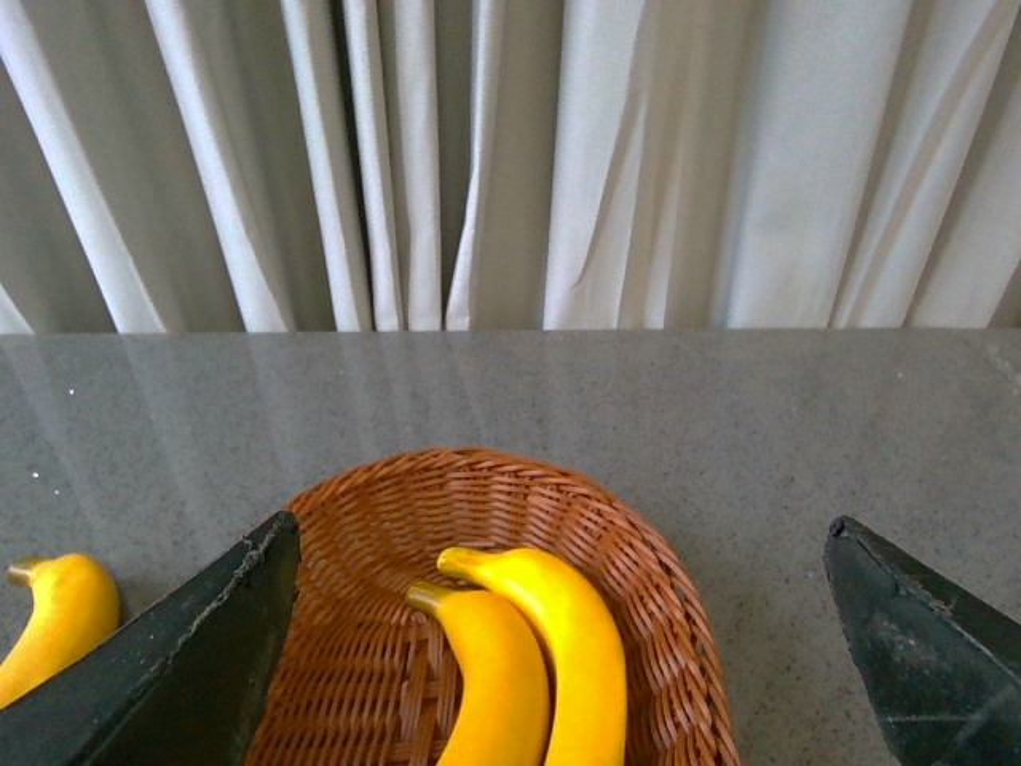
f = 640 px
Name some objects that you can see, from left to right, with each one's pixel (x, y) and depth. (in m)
yellow banana: [75, 599]; 0.337 m
white curtain: [166, 165]; 0.595 m
brown wicker basket: [362, 677]; 0.320 m
yellow banana: [503, 718]; 0.255 m
yellow banana: [578, 634]; 0.291 m

